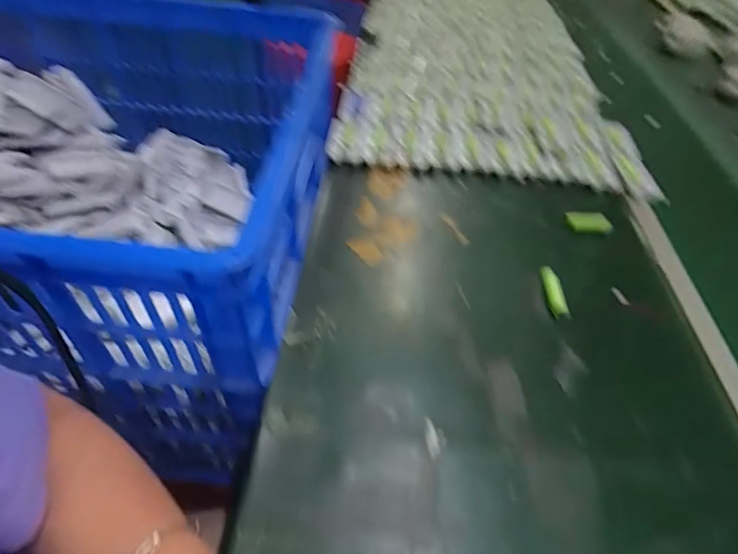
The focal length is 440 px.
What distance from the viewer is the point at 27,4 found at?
657 millimetres

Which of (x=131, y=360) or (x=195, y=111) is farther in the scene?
(x=195, y=111)

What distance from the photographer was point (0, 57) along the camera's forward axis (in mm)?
653

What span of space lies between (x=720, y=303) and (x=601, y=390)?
2.180ft

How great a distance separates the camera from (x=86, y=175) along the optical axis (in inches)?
24.71

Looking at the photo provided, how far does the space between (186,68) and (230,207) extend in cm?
22.1

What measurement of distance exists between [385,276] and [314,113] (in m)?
0.346

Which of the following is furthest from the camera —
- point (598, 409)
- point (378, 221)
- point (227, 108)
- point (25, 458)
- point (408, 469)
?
point (227, 108)

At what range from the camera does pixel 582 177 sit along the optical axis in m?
0.612

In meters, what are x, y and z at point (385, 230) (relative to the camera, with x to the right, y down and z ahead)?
(0.019, -0.055, 0.524)

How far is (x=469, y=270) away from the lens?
0.483 meters

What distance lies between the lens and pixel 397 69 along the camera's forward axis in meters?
0.881

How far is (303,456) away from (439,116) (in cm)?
57.2

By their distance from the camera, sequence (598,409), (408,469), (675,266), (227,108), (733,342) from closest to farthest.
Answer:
(408,469)
(598,409)
(675,266)
(227,108)
(733,342)

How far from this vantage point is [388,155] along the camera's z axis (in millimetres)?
608

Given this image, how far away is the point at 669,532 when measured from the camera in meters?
0.317

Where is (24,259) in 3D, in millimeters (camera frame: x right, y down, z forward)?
(-211, -11, 270)

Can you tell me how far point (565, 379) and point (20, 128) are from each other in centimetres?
75.3

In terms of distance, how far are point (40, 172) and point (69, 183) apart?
0.116 ft

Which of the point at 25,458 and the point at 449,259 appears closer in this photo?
the point at 25,458

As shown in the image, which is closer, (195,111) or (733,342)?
(195,111)

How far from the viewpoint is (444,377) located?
1.268 ft

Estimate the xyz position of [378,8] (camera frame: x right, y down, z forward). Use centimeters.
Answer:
(2.5, -67.6, 110.8)
